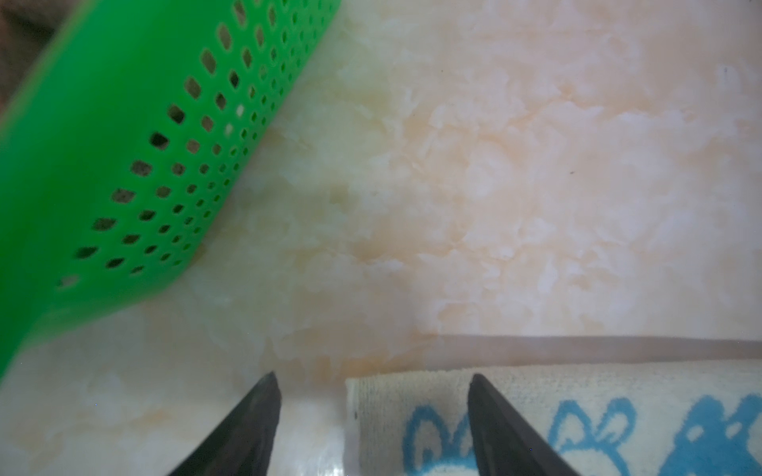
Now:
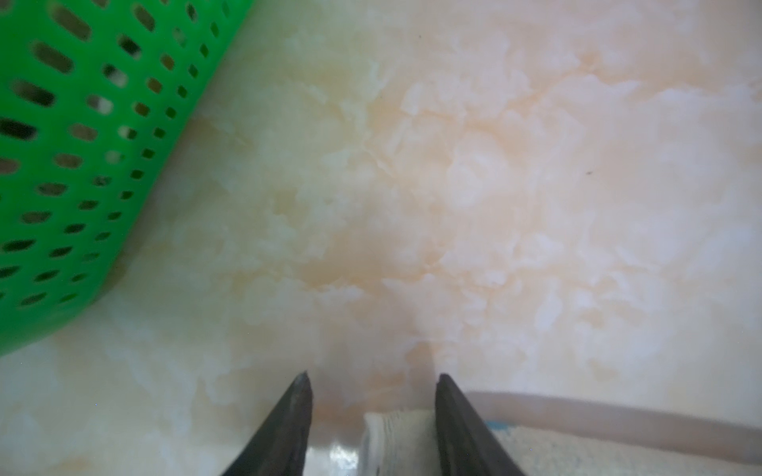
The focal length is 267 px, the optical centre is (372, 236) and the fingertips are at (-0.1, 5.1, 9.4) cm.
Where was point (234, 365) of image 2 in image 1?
[297, 326]
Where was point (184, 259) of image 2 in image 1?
[256, 239]
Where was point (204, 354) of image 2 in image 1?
[272, 317]
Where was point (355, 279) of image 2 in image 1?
[396, 254]
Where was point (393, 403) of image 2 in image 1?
[429, 355]
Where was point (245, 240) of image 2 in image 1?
[307, 224]
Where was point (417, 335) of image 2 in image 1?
[447, 298]
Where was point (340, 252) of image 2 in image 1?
[384, 233]
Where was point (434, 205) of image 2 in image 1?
[456, 196]
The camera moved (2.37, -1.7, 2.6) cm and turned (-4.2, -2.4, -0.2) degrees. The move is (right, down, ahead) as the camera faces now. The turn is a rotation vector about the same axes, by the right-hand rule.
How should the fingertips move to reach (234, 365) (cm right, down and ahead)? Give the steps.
In image 1: (297, 326)
Lens distortion: small
Corrected for the turn = (297, 326) rotated by (4.2, 2.4, 0.2) degrees = (310, 304)
Parallax in x = 310 − 234 = 76 px
Pixels from centre = 310 − 372 = -62 px
Depth = (focal length × move right − pixels from centre × move ahead) ÷ parallax = (267 × 2.37 − (-62) × 2.6) ÷ 76 = (632.79 − (-161.2)) ÷ 76 = 793.99 ÷ 76 = 10.4 cm
Right of the camera ≈ -5.3 cm
Down from the camera ≈ 4.7 cm
From the fingertips = (right, down, depth) − fingertips = (-5.3, 4.7, 10.4) − (-0.1, 5.1, 9.4) = (-5.2, -0.4, 1.0) cm
Would closing now pinch that exact spot? no
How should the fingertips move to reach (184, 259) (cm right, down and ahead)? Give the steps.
In image 1: (256, 239)
Lens distortion: small
Corrected for the turn = (256, 239) rotated by (4.2, 2.4, 0.2) degrees = (269, 219)
Parallax in x = 269 − 184 = 85 px
Pixels from centre = 269 − 372 = -103 px
Depth = (focal length × move right − pixels from centre × move ahead) ÷ parallax = (267 × 2.37 − (-103) × 2.6) ÷ 85 = (632.79 − (-267.8)) ÷ 85 = 900.59 ÷ 85 = 10.6 cm
Right of the camera = (x − centre x) × depth ÷ focal length = (184 − 372) × 10.6 ÷ 267 = -7.5 cm
Down from the camera = (y − centre y) × depth ÷ focal length = (259 − 236) × 10.6 ÷ 267 = 0.9 cm
From the fingertips = (right, down, depth) − fingertips = (-7.5, 0.9, 10.6) − (-0.1, 5.1, 9.4) = (-7.4, -4.2, 1.2) cm
Would closing now pinch that exact spot? no
